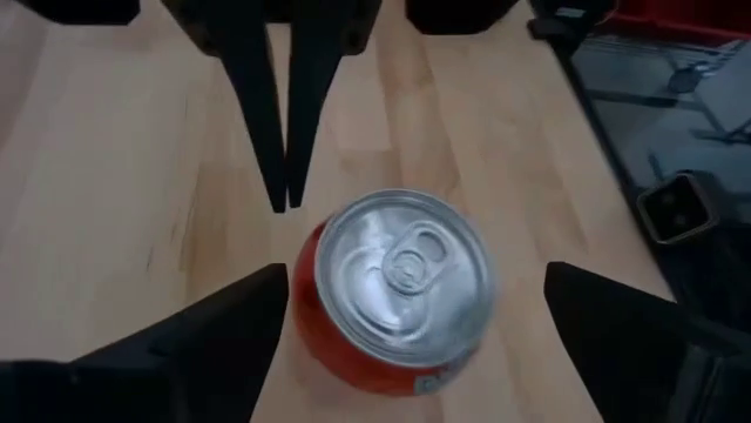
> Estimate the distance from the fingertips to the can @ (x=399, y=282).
approx. 0.6 cm
